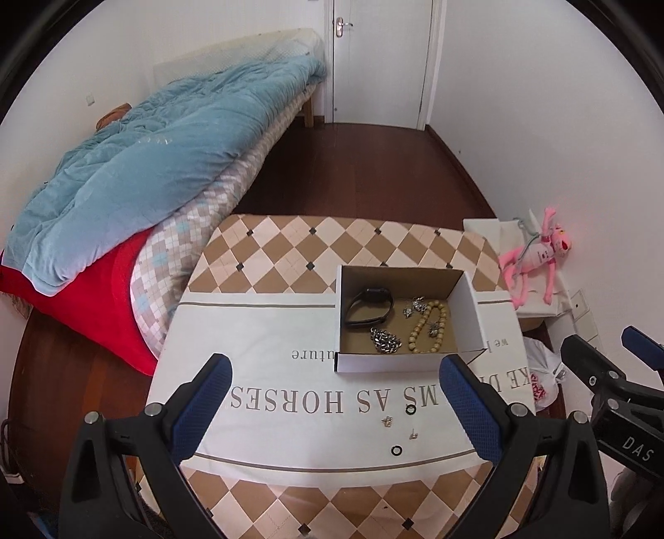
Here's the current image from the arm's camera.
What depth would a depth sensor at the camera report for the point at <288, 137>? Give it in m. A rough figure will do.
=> 1.8
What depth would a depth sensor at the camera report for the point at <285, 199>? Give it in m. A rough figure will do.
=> 1.3
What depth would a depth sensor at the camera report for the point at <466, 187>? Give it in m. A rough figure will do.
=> 1.4
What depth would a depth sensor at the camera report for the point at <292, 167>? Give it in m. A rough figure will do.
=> 1.5
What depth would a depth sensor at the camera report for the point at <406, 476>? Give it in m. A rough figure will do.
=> 0.2
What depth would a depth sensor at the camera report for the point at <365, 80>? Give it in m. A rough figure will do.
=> 1.7
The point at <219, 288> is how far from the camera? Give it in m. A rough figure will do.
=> 0.4
